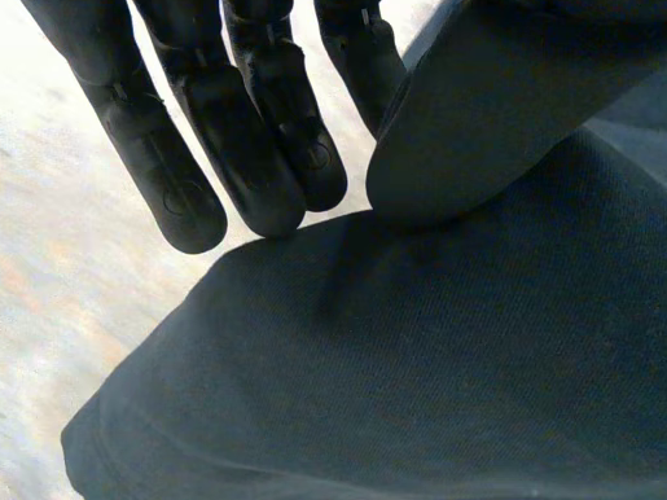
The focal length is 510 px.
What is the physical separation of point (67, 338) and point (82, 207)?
0.163 m

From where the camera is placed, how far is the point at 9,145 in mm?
645

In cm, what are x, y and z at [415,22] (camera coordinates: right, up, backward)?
(11.5, 32.1, -70.8)

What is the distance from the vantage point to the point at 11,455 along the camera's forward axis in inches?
23.02

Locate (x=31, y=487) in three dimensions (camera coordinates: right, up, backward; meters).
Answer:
(-0.345, -0.272, -0.580)

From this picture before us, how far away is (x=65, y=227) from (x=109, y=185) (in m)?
0.074

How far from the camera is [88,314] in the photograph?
2.021 ft

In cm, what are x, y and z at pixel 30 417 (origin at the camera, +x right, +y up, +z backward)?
(-35.5, -19.6, -59.2)

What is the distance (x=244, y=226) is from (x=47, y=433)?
334 millimetres

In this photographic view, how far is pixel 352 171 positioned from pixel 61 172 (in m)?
0.375

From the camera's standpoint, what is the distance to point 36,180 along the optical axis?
639mm

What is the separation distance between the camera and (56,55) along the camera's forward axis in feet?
2.195

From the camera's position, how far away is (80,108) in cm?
65.8

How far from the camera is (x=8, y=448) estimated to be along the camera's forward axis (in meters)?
0.586

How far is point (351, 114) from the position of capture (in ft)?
2.243

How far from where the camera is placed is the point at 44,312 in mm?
613
